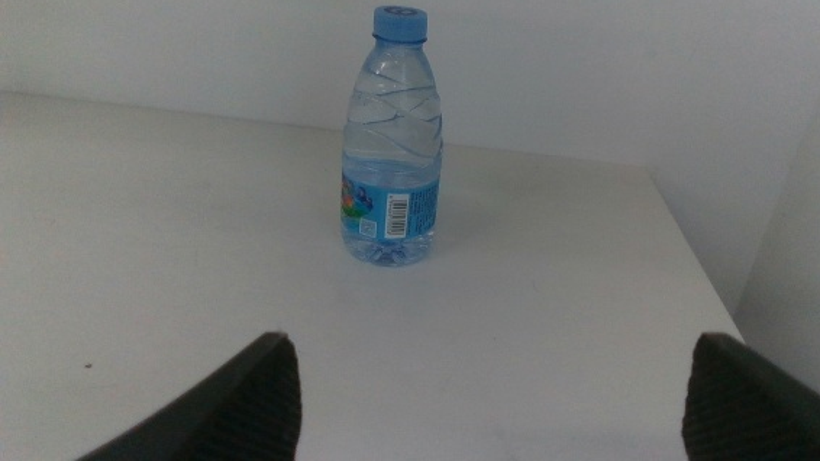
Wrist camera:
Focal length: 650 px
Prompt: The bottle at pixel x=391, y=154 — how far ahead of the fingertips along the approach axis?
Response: 0.303 metres.

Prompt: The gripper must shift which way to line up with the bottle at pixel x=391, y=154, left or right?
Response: Left.

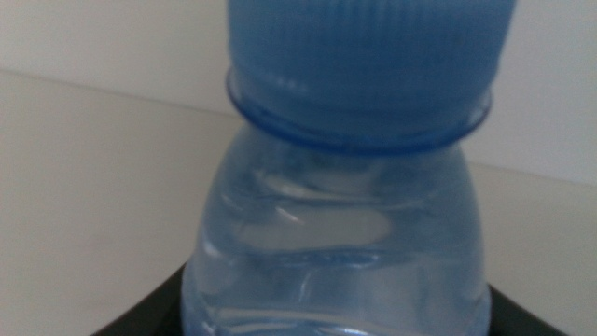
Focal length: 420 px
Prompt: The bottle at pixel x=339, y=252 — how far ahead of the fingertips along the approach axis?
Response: 0.104 metres.

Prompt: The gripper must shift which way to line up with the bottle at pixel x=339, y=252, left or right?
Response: Right.

